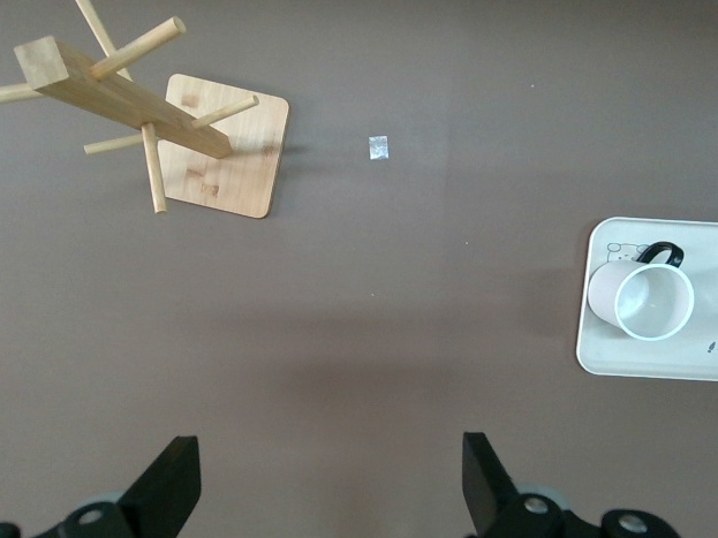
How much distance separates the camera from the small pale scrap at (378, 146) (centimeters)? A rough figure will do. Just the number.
59
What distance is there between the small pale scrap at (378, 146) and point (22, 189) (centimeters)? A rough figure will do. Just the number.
49
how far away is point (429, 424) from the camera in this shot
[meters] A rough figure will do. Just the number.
0.64
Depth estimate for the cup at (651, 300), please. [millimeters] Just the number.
602
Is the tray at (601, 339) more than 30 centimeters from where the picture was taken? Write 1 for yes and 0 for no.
1
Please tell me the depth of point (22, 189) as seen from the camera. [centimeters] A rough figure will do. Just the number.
61
